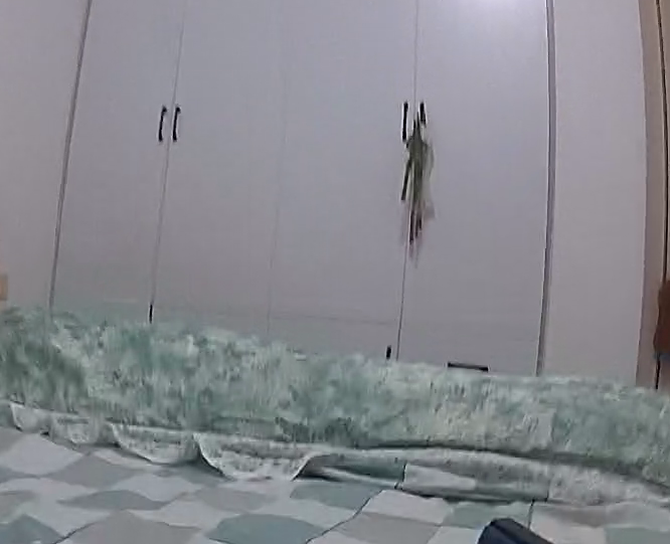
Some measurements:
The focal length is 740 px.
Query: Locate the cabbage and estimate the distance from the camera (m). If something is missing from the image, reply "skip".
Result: skip
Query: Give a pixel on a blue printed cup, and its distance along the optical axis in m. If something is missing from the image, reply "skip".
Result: skip
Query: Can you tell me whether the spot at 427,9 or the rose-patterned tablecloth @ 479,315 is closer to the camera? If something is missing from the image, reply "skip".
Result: skip
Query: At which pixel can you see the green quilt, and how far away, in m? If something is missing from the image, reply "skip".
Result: 334,394, 1.16 meters
